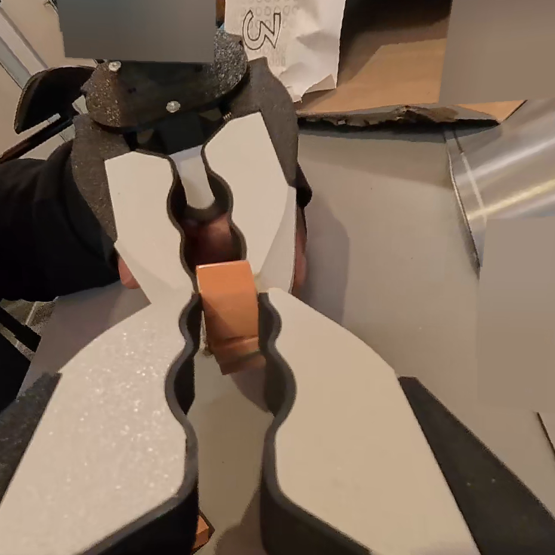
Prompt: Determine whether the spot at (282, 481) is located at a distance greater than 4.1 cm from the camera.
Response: Yes.

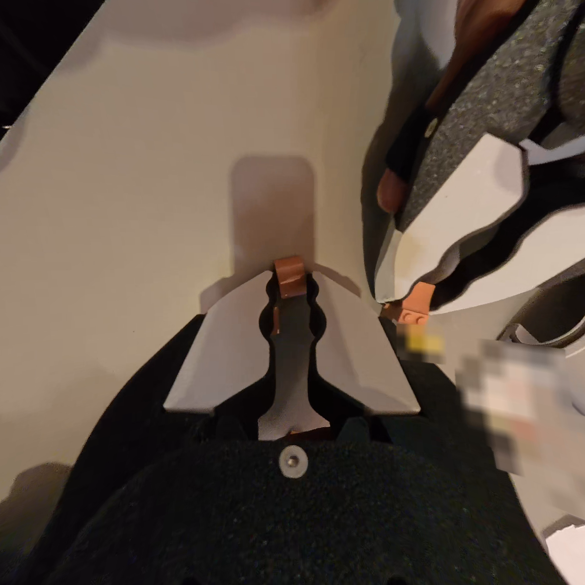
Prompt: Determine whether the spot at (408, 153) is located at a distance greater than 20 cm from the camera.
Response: No.

